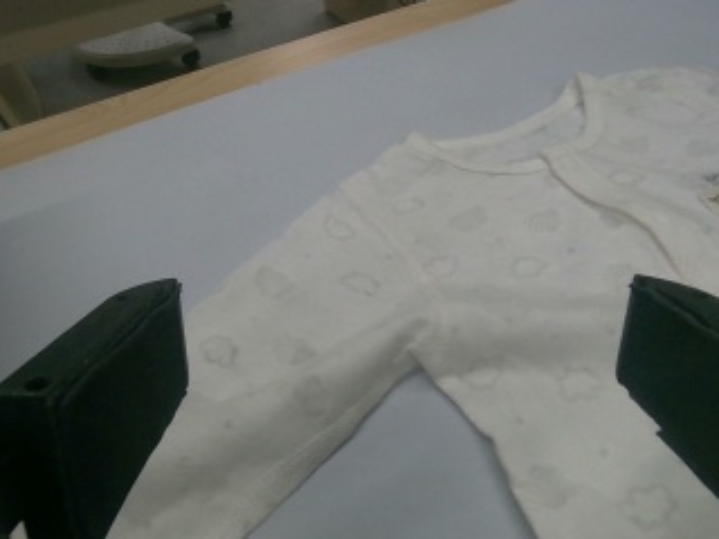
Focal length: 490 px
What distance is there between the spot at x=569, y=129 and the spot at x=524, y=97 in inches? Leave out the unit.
1.7
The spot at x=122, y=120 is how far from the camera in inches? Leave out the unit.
14.5
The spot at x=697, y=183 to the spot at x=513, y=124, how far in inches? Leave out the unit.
3.9
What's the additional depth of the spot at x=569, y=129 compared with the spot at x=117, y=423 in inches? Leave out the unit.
8.4
